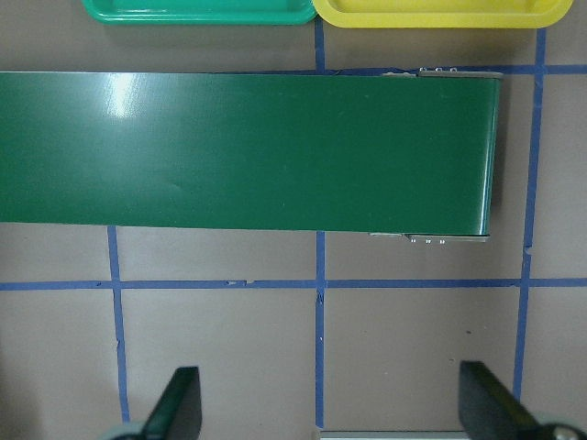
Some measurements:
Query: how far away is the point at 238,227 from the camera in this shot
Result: I'd estimate 42.8cm.
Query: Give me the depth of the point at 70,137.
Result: The point at 70,137 sits about 42.2cm away.
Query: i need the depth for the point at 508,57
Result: 46.1cm, roughly.
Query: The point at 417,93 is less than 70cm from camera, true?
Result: Yes
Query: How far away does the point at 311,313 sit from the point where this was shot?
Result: Around 51.5cm.
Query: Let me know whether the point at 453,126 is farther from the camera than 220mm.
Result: Yes
